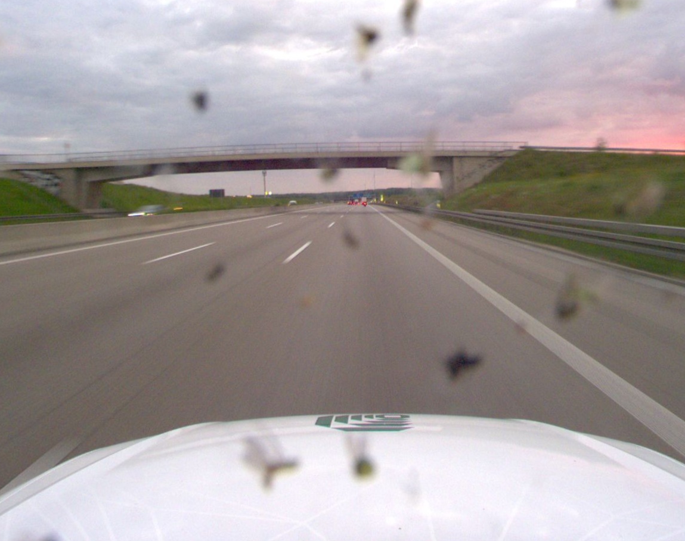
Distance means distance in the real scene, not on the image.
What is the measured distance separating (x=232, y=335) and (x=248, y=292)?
2838 mm

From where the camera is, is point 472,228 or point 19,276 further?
point 472,228

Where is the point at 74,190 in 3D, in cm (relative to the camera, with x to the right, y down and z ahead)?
(-3108, -932, 6726)

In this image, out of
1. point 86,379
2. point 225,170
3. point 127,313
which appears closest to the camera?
point 86,379

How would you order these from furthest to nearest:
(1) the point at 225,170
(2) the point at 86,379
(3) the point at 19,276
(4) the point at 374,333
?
(1) the point at 225,170
(3) the point at 19,276
(4) the point at 374,333
(2) the point at 86,379

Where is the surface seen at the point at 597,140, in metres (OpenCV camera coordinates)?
(26.60, -13.41, 58.42)

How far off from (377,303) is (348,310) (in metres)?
0.64

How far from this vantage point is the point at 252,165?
67.3 metres

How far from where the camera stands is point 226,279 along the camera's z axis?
1137 centimetres

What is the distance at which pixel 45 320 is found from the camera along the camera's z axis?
7.73 meters

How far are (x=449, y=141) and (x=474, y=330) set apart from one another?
61.1 meters

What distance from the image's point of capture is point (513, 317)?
736cm

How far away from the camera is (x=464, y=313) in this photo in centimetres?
763

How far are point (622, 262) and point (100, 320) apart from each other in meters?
10.3

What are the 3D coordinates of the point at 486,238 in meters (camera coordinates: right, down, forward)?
(5.39, -1.24, 21.53)

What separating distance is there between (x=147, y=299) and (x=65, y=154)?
65801 mm

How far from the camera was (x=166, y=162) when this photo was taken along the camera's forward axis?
66107mm

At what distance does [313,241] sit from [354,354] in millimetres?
15309

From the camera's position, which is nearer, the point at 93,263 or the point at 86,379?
the point at 86,379

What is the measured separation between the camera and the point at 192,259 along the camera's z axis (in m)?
15.3

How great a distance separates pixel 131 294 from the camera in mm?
9775

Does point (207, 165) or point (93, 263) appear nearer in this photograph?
point (93, 263)

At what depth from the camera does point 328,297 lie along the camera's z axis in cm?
916
